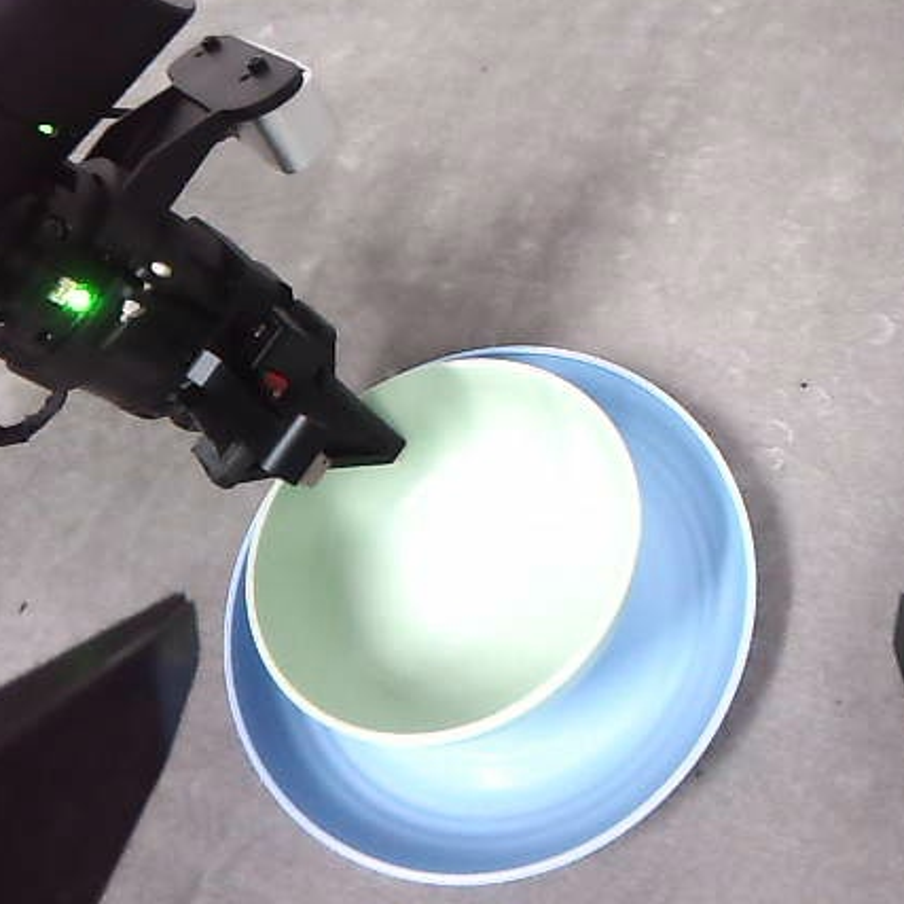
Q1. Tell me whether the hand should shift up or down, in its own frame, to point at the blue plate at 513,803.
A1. Down.

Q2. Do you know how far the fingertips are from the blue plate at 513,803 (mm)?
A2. 234mm.

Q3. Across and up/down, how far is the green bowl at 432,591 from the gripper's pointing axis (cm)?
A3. 4cm left, 13cm down.

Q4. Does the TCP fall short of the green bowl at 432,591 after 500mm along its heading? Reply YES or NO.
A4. NO.

